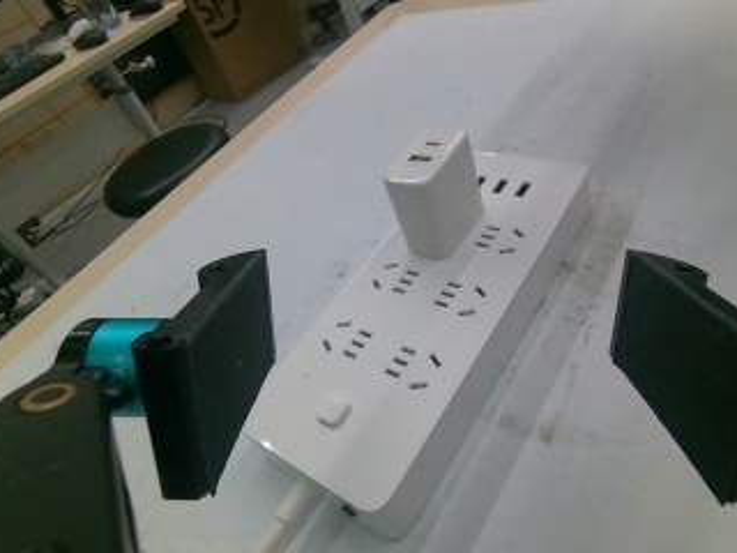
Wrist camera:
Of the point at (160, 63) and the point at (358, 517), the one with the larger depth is the point at (160, 63).
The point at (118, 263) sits 430 mm from the camera.
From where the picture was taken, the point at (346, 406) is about 211 mm away.
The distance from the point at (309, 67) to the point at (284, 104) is 2206 mm.
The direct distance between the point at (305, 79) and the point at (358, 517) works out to 520 mm.
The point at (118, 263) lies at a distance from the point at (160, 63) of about 2402 mm.
